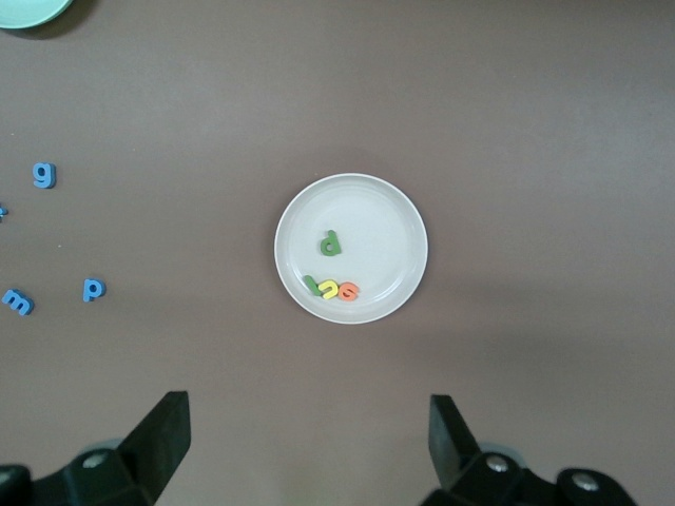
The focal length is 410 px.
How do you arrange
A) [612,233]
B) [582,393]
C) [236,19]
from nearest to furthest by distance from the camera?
1. [236,19]
2. [612,233]
3. [582,393]

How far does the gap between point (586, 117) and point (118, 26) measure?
603 mm

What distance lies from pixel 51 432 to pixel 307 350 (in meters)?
0.42

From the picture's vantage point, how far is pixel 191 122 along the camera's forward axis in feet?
1.73

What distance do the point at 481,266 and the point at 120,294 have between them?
504 mm

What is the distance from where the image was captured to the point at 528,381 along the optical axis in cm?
58.1

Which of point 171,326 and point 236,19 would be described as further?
point 171,326

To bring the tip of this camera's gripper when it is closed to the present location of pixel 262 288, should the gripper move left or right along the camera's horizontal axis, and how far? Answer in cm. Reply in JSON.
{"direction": "left", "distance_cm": 9.8}

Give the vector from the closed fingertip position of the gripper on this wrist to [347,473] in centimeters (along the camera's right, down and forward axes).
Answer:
(2.2, 27.4, 45.3)

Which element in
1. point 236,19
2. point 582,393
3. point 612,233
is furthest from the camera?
point 582,393

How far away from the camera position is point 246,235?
0.55 metres

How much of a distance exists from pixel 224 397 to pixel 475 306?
386 mm

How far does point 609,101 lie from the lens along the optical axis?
1.678 ft

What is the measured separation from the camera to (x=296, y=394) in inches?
23.46

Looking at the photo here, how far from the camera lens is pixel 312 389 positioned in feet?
1.95

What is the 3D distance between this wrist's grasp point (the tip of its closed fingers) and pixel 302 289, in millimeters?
393

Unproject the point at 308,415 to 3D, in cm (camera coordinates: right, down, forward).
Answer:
(-4.7, 23.8, 60.2)

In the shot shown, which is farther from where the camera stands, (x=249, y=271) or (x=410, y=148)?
(x=249, y=271)

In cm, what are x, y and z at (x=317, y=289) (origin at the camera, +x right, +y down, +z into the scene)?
(-3.0, 4.7, 55.5)

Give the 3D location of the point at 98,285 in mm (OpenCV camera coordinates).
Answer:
(-336, 42, 564)

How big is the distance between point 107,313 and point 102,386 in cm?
11.6

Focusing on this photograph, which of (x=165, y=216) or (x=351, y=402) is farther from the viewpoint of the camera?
(x=351, y=402)

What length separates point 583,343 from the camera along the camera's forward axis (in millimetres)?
569

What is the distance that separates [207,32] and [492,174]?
40.5 cm

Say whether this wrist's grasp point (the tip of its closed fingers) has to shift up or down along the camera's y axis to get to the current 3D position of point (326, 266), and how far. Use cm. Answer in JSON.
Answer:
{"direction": "up", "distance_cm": 4.4}

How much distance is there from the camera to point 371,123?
523 mm

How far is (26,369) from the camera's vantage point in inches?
23.60
